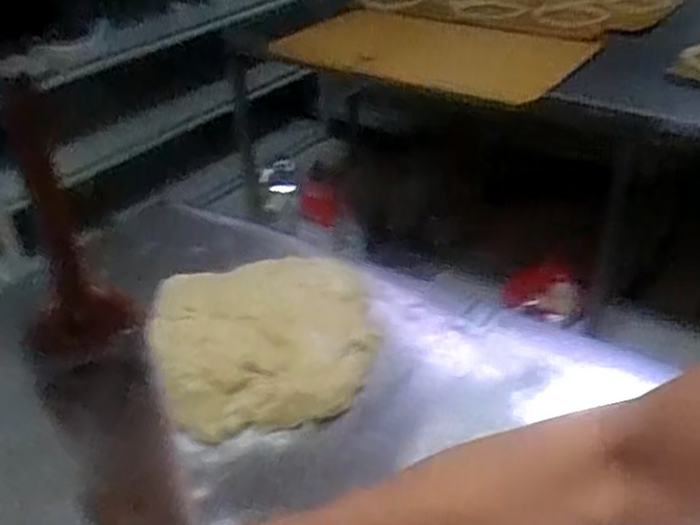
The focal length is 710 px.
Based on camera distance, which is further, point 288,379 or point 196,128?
point 196,128

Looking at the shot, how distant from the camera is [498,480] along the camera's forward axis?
1.194 ft

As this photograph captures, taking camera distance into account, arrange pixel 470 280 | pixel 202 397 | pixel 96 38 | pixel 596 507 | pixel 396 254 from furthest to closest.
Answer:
pixel 96 38 → pixel 396 254 → pixel 470 280 → pixel 202 397 → pixel 596 507

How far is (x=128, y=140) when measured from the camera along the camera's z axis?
2635 millimetres

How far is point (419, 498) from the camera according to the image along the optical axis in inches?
14.78

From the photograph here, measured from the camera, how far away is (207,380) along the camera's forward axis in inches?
27.13

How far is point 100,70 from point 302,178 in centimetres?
103.4

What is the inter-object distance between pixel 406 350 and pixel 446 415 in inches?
3.45

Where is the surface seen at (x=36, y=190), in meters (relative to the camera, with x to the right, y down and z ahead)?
(-1.165, -0.270, 2.647)

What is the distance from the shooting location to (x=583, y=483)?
0.347 meters

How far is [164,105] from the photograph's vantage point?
255.9 cm

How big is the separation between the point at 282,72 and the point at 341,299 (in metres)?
1.658

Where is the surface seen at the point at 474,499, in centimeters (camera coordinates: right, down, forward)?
(6.4, 12.1, 36.3)

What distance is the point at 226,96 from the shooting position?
8.033 ft

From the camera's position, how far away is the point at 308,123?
2.635 m

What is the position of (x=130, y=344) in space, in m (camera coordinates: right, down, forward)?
(-0.144, 0.054, 0.466)

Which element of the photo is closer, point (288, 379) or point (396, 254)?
point (288, 379)

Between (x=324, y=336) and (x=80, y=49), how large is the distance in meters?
2.117

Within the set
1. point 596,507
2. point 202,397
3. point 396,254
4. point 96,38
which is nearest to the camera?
point 596,507

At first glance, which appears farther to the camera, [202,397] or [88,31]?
[88,31]

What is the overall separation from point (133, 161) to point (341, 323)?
7.144 ft

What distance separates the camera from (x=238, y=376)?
69.1 cm

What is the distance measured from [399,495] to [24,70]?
98.59 inches
